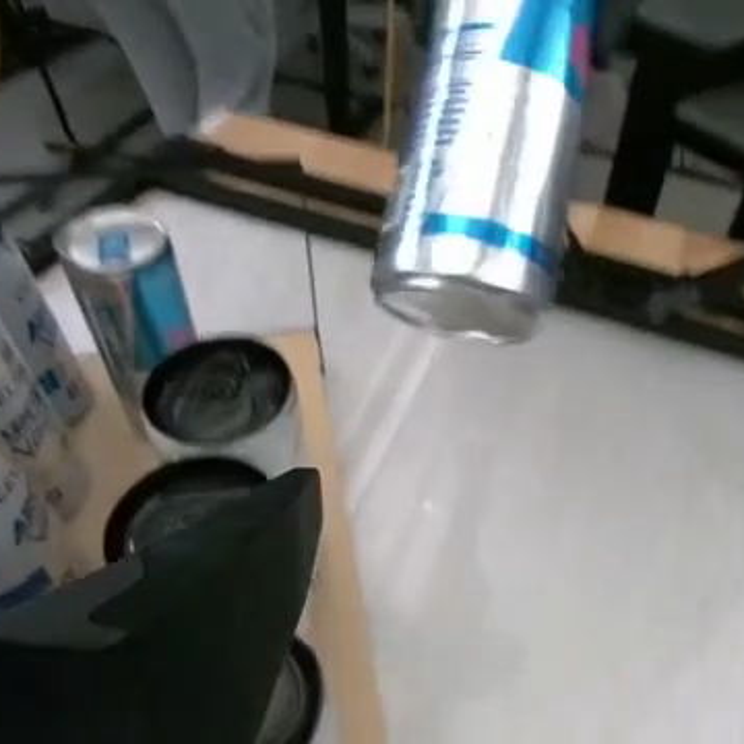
Q1. Which image direction, left or right, takes a centred tool away from the blue-tabbed can located at (114,244)?
A1. Right.

Q2. Does the blue-tabbed can located at (114,244) fall short of being as close to the camera as the silver-topped can located at (472,246)?
A2. Yes.

Q3. First claim: the blue-tabbed can located at (114,244) is not nearer the camera than the silver-topped can located at (472,246). Second claim: the silver-topped can located at (472,246) is not nearer the camera than the blue-tabbed can located at (114,244). Which is accurate, the first claim or the second claim?
A3. The first claim.

Q4. With a horizontal ruler's zero at the left edge of the photo, which has the larger reading, the silver-topped can located at (472,246) or the blue-tabbed can located at (114,244)?
A4. The silver-topped can.

